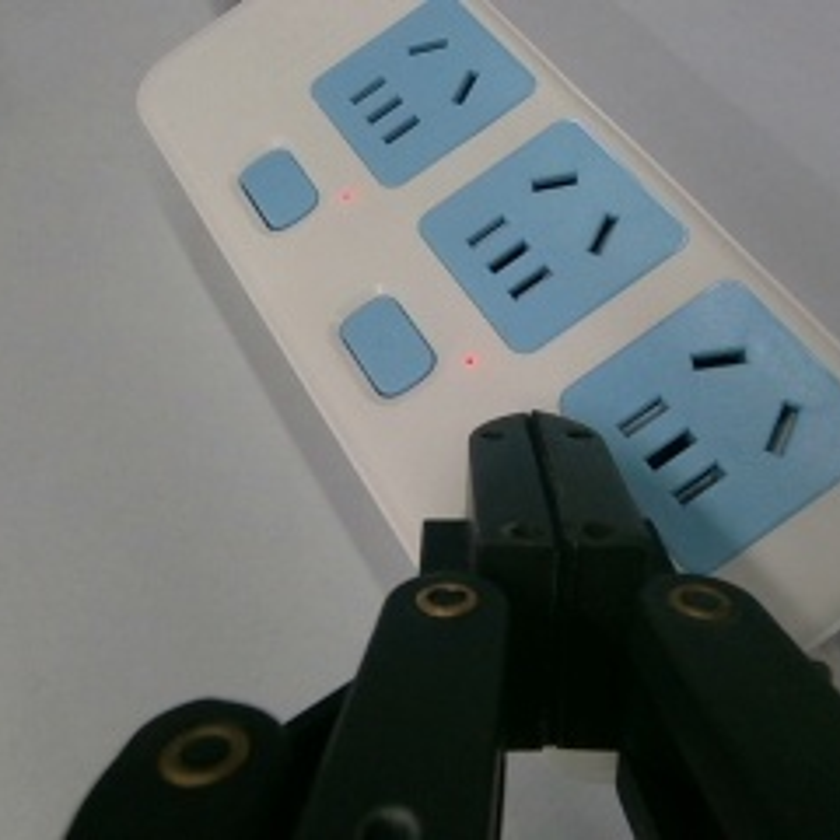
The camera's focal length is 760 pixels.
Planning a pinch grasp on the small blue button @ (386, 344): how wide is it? 0.4 inches
